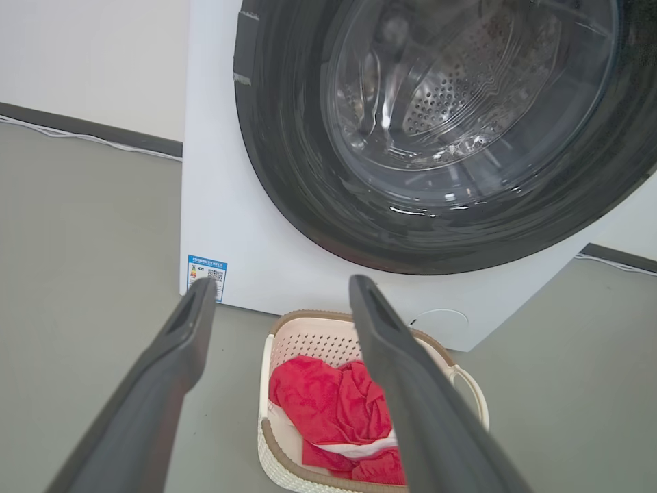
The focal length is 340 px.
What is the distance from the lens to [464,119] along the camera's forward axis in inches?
18.11

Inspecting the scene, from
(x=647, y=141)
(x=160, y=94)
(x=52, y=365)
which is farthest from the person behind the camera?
(x=160, y=94)

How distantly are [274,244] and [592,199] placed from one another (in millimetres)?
424

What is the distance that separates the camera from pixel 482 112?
17.92 inches

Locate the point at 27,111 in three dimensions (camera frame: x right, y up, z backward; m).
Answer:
(-0.954, 0.430, -0.922)

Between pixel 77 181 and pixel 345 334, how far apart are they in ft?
2.582

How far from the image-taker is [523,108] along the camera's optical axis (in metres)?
0.442

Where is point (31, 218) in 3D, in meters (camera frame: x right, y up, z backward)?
(-0.665, 0.063, -0.665)

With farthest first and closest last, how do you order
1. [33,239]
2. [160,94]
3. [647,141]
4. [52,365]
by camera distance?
[160,94] → [33,239] → [52,365] → [647,141]

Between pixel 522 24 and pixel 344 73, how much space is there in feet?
0.646

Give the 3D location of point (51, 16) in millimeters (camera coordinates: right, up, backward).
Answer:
(-738, 618, -770)

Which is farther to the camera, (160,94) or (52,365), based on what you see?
(160,94)

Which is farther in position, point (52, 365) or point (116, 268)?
point (116, 268)

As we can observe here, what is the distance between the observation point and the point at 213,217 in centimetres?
49.8

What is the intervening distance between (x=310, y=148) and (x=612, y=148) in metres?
0.345

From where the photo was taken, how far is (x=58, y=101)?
0.926 meters

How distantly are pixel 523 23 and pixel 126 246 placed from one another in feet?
2.538

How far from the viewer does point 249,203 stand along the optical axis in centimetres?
48.1

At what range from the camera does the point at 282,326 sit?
50.7 cm

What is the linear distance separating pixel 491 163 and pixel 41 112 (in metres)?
1.262

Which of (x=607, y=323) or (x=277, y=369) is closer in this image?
(x=277, y=369)

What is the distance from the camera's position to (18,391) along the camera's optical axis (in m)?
0.436

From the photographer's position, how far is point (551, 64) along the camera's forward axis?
40.0 centimetres
